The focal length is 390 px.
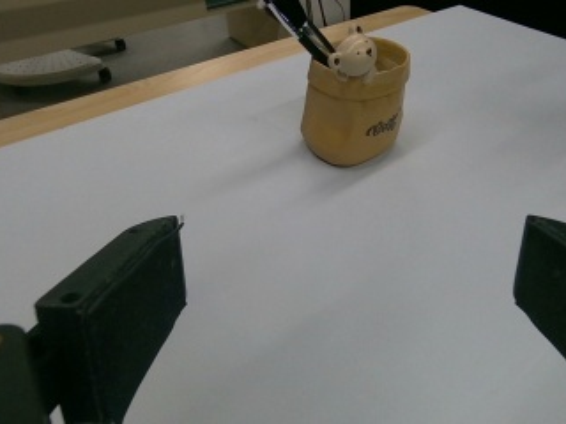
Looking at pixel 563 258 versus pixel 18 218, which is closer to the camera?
pixel 563 258

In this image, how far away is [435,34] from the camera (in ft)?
1.695

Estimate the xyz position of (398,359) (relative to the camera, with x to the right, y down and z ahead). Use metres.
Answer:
(0.061, 0.078, 0.197)

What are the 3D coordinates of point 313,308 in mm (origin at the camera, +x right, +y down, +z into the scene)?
(18, 56, 222)

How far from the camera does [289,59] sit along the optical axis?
1.539ft

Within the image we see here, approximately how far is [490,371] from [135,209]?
0.824 feet

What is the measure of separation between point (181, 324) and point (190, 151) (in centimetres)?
16.7

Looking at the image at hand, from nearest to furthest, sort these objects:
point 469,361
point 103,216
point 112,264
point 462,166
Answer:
point 112,264
point 469,361
point 103,216
point 462,166

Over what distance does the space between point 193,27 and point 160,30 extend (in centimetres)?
19.1

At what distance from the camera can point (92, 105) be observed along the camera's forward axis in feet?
1.443

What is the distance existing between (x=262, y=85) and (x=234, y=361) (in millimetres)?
307

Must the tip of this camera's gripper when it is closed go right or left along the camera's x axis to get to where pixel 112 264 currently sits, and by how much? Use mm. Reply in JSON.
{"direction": "left", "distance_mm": 48}

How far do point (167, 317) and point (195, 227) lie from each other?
0.630 ft

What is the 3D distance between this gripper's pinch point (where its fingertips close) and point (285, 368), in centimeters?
11.4

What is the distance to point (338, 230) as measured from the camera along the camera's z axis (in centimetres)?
26.4

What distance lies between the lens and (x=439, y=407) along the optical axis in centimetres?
17.9

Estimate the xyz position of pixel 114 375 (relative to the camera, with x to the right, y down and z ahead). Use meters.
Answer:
(-0.028, 0.027, 0.066)

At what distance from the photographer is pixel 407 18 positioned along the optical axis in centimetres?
59.9

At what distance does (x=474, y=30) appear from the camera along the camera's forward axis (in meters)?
0.523

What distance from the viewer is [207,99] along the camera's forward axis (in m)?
0.403

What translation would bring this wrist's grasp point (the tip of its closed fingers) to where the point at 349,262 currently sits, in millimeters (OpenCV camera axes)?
(25, 25, 132)

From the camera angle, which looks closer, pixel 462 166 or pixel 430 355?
pixel 430 355

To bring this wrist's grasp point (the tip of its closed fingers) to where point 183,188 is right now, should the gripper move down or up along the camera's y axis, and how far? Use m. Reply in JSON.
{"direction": "up", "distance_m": 0.026}

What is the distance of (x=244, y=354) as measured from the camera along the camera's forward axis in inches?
8.06

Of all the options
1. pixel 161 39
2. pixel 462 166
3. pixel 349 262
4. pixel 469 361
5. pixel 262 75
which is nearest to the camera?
pixel 469 361

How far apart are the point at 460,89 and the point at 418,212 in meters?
0.210

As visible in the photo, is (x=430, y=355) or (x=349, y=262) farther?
(x=349, y=262)
